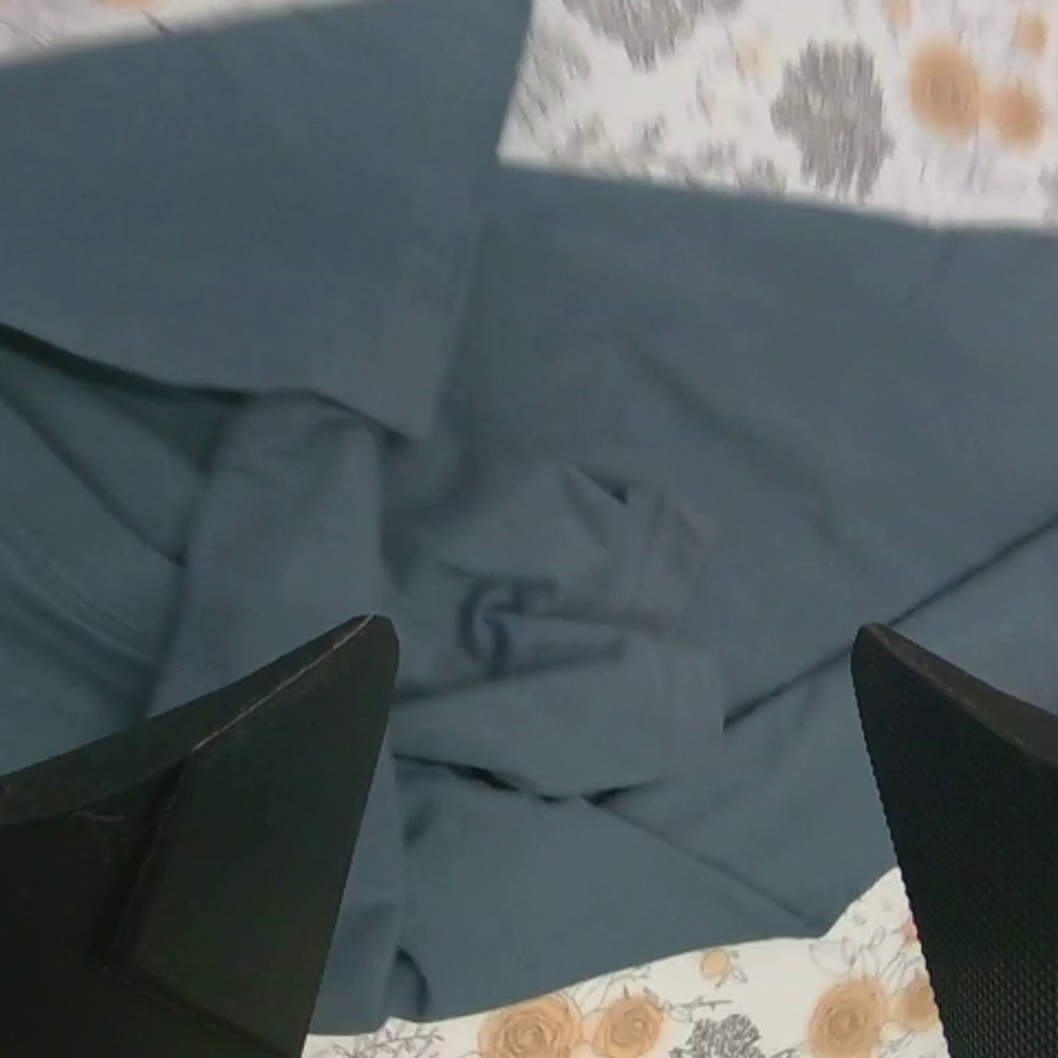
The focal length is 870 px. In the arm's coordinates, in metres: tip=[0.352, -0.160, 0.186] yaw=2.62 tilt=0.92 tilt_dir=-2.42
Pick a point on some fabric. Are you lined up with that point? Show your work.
Fabric: at (629, 439)
Going straight down, the gripper lands at: (439, 579)
Offset right in the picture ≈ 0.071 m
Offset up in the picture ≈ 0.051 m
Picture right, in the arm's axes = (cos(yaw), sin(yaw)) = (cos(2.62), sin(2.62)) = (-0.867, 0.498)
Picture up, in the arm's axes = (-sin(yaw), cos(yaw)) = (-0.498, -0.867)
Move = offset right × picture right + offset up × picture up = 0.071 × (-0.867, 0.498) + 0.051 × (-0.498, -0.867) = (-0.087, -0.009) m
Target = tip + move = (0.352, -0.160) + (-0.087, -0.009) = (0.265, -0.169) m
Length of the move = √((-0.087)² + (-0.009)²) = 0.087 m
Lined up (within 0.02 m)? 0.087 ≥ 0.02, so no
